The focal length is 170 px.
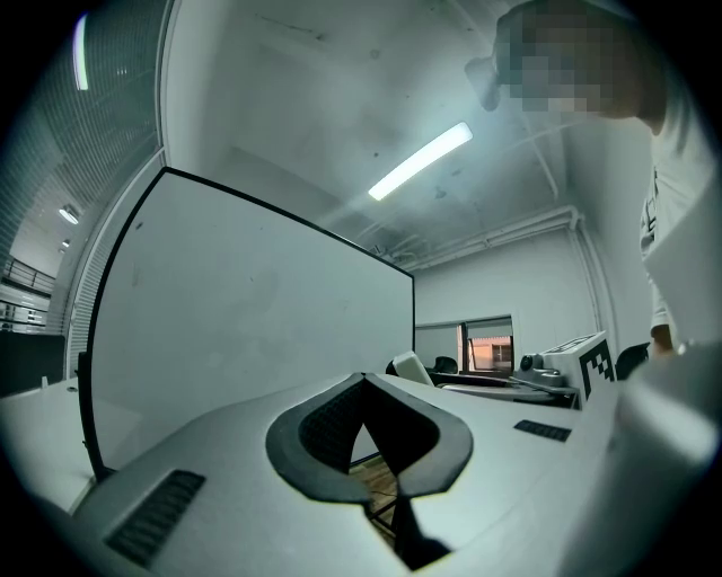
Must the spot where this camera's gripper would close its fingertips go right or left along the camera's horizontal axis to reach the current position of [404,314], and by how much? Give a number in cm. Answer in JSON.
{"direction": "right", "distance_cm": 20.9}

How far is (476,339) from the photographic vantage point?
92.71 inches

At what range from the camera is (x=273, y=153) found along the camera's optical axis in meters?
1.953

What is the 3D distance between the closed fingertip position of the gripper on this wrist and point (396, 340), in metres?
0.693

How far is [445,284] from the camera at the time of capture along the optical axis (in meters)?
2.762

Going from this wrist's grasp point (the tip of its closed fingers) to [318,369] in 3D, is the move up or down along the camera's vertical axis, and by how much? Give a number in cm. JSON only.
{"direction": "down", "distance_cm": 20.0}

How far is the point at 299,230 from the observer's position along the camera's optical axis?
1.837 ft

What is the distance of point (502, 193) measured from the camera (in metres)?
1.508

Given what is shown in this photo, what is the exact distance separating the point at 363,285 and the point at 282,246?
1.140 ft

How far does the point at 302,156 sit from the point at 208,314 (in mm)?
2652

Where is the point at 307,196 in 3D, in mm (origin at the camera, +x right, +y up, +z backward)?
(-880, 1516, -2522)

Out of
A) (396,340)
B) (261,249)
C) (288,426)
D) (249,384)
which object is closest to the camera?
(288,426)

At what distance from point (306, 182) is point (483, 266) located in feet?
10.405

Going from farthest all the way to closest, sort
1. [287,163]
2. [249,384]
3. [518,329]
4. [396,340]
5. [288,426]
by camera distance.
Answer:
[287,163]
[518,329]
[396,340]
[249,384]
[288,426]

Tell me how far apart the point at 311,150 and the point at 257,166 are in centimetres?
88.5

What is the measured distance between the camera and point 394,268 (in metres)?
0.862

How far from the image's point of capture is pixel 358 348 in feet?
2.014

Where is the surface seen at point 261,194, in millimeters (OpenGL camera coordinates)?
(-1435, 1362, -2057)

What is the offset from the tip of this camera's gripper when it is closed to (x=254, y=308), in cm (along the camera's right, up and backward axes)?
(-30.0, 0.1, -31.1)

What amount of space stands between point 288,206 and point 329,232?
2.189m

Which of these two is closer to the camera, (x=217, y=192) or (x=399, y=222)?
(x=217, y=192)

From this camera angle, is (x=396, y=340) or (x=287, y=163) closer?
(x=396, y=340)

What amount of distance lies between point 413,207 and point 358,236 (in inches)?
50.79

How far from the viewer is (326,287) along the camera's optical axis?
0.585 meters

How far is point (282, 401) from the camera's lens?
0.067m

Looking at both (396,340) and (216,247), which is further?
(396,340)

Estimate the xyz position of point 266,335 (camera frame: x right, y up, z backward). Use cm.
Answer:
(-26.0, -12.8, -42.7)
